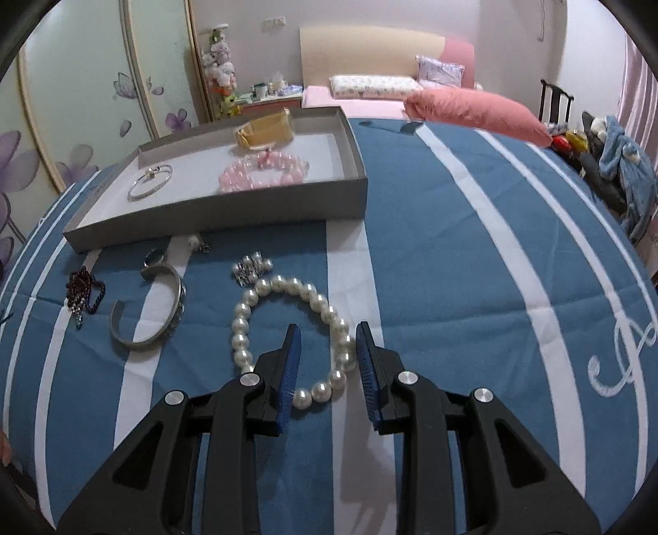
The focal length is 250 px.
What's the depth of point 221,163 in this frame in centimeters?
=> 26.3
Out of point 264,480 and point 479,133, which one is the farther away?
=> point 479,133
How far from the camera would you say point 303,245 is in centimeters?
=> 17.1
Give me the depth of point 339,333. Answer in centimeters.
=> 12.4
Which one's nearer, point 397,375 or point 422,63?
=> point 397,375
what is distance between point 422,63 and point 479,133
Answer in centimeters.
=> 181.5
